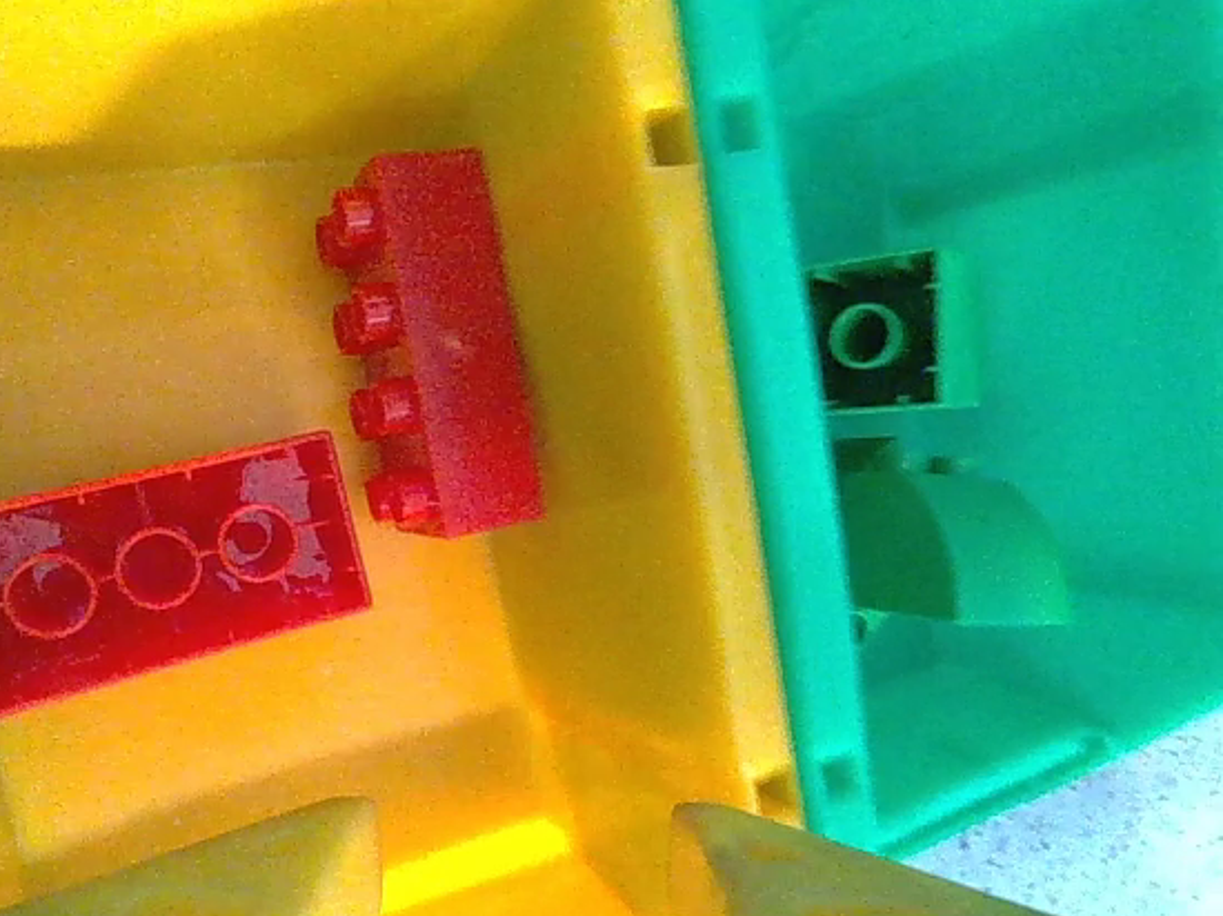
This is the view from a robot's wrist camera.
### How much length does the red lego at x=430, y=325 have in centimeters?
6.2

